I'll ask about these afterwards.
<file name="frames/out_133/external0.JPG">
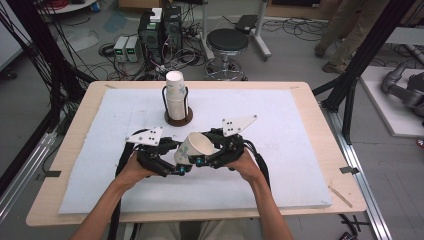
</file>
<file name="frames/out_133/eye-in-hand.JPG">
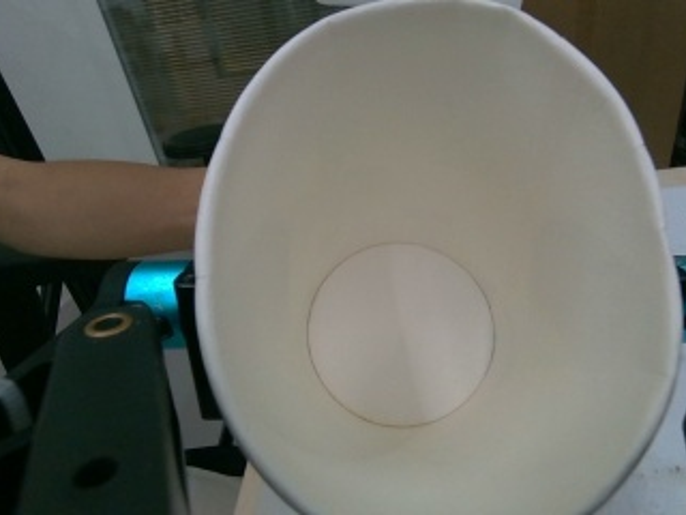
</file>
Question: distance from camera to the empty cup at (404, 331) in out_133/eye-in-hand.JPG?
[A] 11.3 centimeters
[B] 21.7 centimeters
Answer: A

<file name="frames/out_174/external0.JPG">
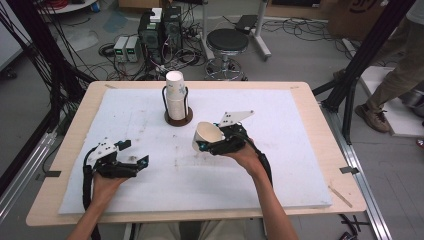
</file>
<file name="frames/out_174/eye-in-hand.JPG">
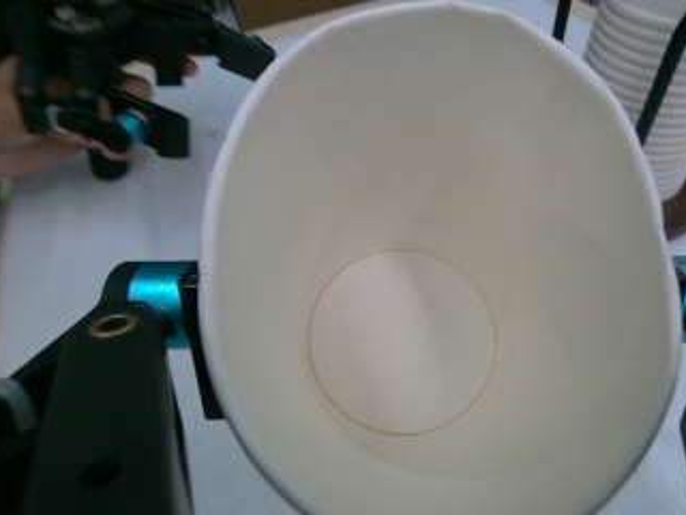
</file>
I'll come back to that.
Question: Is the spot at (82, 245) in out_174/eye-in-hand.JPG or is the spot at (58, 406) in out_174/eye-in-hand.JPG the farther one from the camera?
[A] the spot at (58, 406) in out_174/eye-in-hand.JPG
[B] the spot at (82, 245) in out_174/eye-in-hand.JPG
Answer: B

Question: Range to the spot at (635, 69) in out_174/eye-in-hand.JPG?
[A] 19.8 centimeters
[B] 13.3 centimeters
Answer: A

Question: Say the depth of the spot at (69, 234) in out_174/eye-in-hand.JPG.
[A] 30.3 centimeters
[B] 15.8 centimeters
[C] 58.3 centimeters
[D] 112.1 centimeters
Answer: A

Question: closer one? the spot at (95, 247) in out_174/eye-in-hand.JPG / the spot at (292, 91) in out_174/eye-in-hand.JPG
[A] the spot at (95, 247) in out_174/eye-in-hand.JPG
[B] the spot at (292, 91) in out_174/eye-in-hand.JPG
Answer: B

